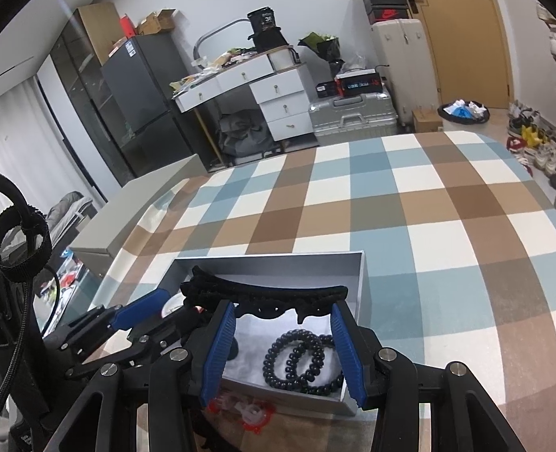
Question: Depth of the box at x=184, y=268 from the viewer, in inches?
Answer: 9.3 in

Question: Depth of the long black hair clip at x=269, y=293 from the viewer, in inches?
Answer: 4.9 in

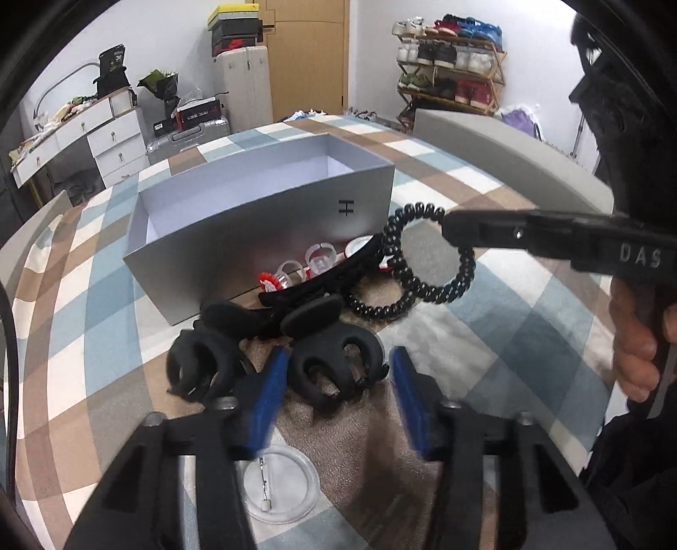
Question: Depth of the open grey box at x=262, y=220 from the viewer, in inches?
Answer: 5.4 in

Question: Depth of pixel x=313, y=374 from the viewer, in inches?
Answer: 5.2 in

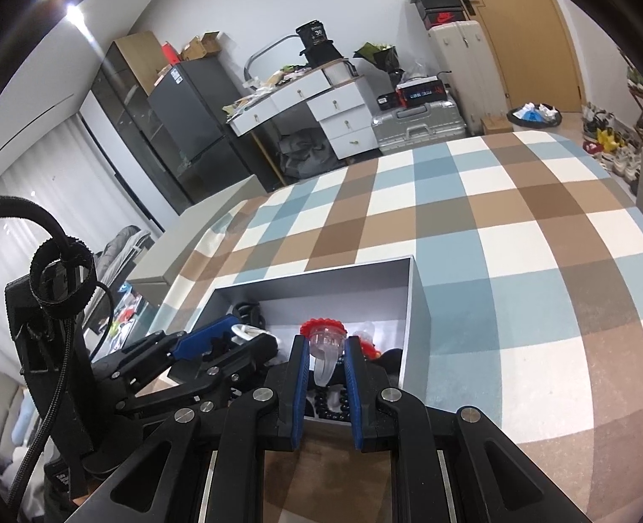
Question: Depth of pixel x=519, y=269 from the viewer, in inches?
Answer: 6.4 in

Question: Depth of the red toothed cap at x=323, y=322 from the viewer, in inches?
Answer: 4.9 in

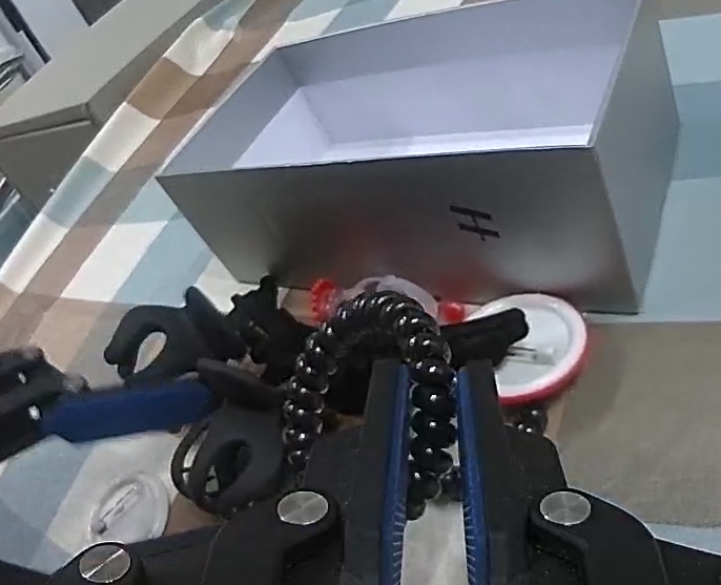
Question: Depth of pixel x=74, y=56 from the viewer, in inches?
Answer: 29.1 in

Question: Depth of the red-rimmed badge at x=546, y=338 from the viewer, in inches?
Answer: 7.0 in

